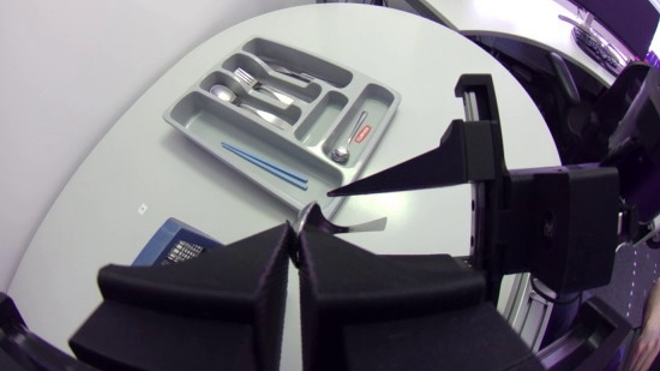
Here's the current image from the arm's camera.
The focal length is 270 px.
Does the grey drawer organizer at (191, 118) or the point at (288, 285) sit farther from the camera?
The grey drawer organizer at (191, 118).
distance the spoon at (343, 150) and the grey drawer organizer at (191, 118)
311 mm.
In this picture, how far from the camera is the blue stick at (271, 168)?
435 mm.
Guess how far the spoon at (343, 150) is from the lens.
440 mm.
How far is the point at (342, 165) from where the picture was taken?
441 mm.
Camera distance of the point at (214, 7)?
608 mm.
